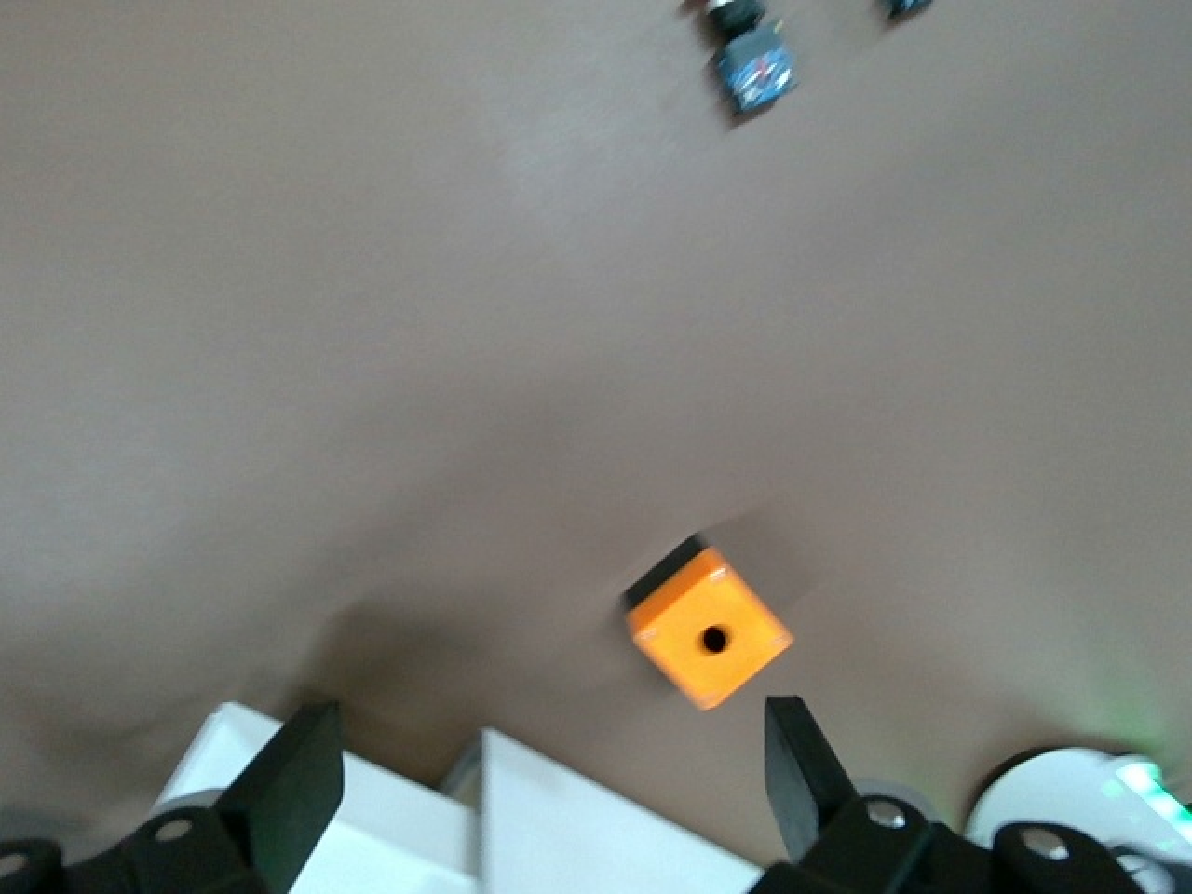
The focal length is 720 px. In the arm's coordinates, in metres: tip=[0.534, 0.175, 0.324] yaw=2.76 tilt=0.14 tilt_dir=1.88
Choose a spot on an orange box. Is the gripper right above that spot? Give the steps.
Orange box: at (701, 624)
Going straight down, the gripper lands at: (534, 430)
Offset right in the picture ≈ 0.102 m
Offset up in the picture ≈ -0.120 m
Picture right, in the arm's axes = (cos(yaw), sin(yaw)) = (cos(2.76), sin(2.76)) = (-0.928, 0.372)
Picture up, in the arm's axes = (-sin(yaw), cos(yaw)) = (-0.372, -0.928)
Move = offset right · picture right + offset up · picture up = 0.102 · (-0.928, 0.372) + (-0.120) · (-0.372, -0.928) = (-0.050, 0.149) m
New position = tip + move = (0.534, 0.175) + (-0.050, 0.149) = (0.484, 0.324) m
Length of the move = √((-0.050)² + 0.149²) = 0.157 m
Lined up (within 0.02 m)? 0.157 ≥ 0.02, so no
